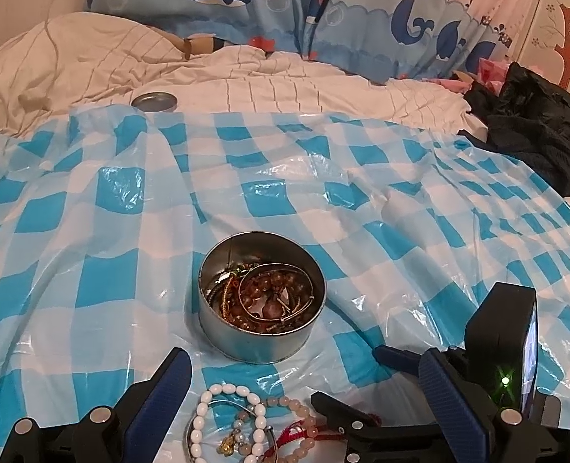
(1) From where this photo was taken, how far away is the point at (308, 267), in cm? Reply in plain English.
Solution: Along the camera's viewing axis, the point at (308, 267) is 24.4 cm out.
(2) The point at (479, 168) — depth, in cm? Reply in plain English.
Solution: From the viewpoint of this photo, the point at (479, 168) is 69.2 cm away.
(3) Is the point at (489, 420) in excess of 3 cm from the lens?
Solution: yes
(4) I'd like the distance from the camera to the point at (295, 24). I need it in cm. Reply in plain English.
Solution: The distance from the camera to the point at (295, 24) is 98.5 cm.
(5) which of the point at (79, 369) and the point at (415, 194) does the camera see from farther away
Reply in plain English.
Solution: Between the point at (415, 194) and the point at (79, 369), the one that lies farther from the camera is the point at (415, 194).
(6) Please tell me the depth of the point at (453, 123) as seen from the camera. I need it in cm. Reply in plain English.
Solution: The point at (453, 123) is at a depth of 93.1 cm.
